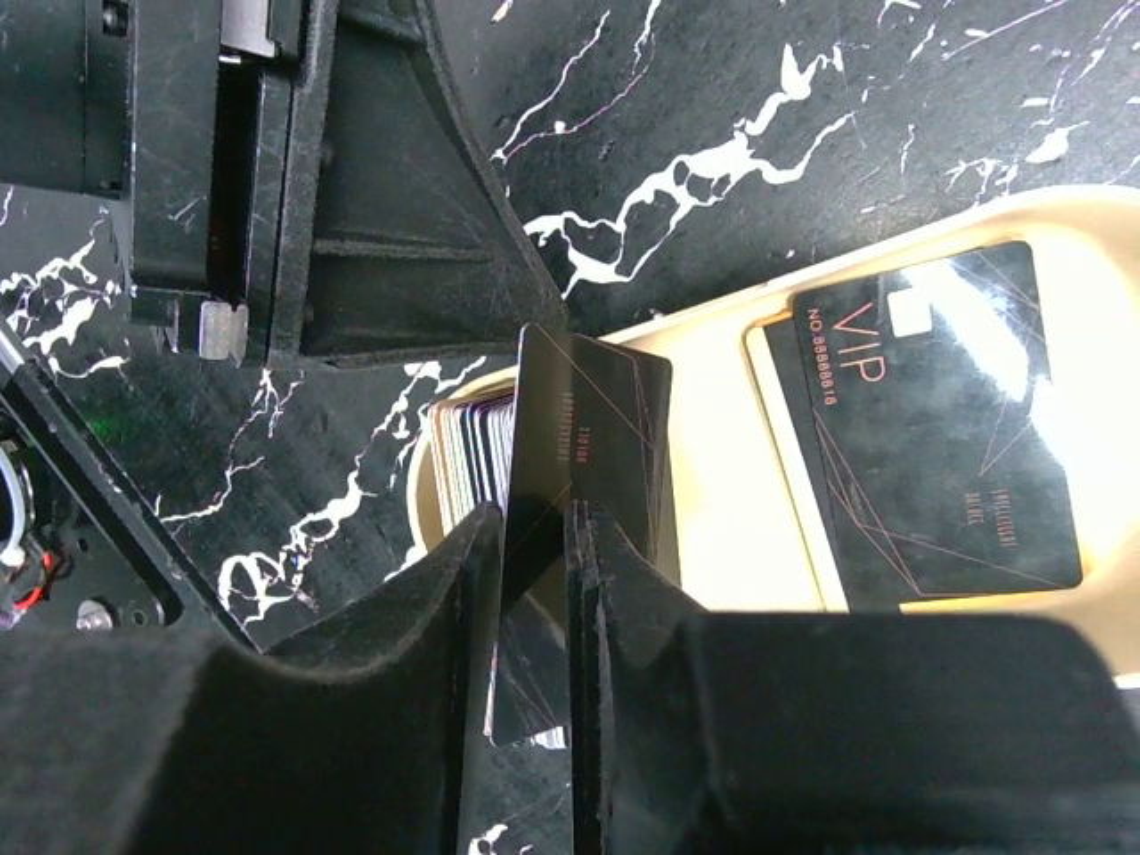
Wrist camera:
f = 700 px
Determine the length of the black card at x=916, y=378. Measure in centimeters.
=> 8 cm
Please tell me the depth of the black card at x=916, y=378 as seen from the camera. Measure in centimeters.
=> 17 cm
